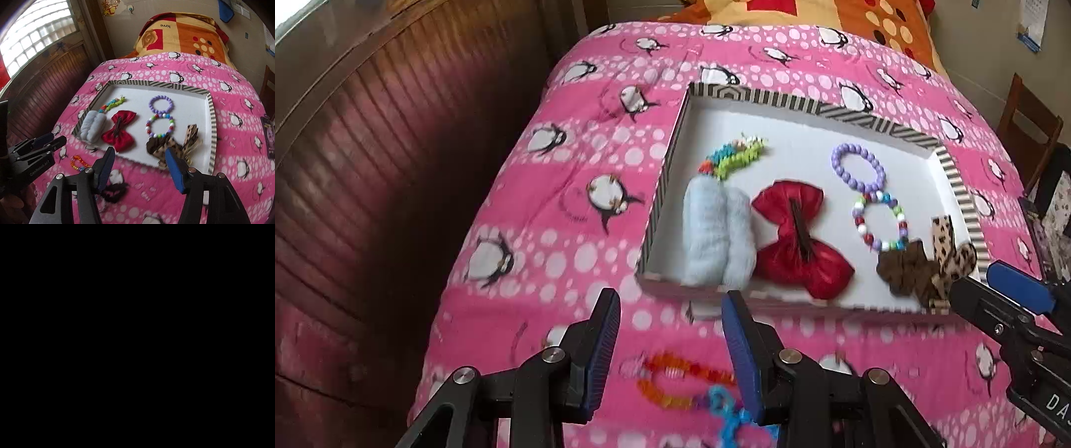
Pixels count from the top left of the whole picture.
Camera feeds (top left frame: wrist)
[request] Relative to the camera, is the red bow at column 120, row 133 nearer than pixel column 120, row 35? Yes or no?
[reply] Yes.
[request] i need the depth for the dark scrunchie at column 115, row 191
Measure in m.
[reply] 0.178 meters.
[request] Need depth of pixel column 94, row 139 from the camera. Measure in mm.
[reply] 232 millimeters.
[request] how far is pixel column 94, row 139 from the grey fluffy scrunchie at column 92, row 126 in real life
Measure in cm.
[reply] 3.3 centimeters.
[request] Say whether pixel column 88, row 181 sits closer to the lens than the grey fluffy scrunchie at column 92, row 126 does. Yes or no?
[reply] Yes.
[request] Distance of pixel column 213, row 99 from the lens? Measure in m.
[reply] 0.263 meters.
